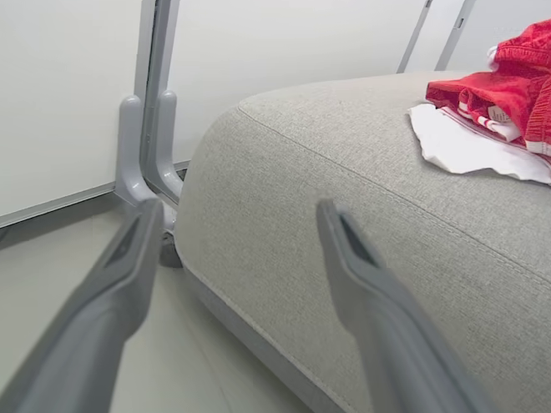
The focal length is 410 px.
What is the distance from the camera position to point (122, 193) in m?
0.735

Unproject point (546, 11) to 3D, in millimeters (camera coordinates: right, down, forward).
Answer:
(757, -545, 1124)

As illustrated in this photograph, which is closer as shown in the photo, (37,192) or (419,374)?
(419,374)

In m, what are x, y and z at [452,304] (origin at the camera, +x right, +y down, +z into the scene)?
(0.138, 0.077, 0.329)

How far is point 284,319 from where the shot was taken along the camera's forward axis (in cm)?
44.6

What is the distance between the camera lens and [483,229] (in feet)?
1.099

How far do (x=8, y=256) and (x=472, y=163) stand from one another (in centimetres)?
66.0

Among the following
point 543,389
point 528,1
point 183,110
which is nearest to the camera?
point 543,389

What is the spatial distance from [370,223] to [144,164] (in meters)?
0.541

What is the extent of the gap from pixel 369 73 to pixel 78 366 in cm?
132.6

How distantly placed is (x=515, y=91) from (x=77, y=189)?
2.097 ft

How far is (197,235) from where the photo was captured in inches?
20.12

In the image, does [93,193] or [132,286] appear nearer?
[132,286]

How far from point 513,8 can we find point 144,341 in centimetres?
131.2

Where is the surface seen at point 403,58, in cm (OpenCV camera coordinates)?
(43.9, -50.6, 138.8)

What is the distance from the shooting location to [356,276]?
0.077 meters

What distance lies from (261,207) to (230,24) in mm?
472

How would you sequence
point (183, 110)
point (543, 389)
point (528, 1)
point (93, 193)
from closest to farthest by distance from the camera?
point (543, 389) → point (93, 193) → point (183, 110) → point (528, 1)

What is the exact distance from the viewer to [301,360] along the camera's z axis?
1.466 feet

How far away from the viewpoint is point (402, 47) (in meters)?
1.336

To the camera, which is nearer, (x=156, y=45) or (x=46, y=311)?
(x=46, y=311)

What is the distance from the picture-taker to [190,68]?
0.734 metres

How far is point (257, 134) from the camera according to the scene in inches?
17.32
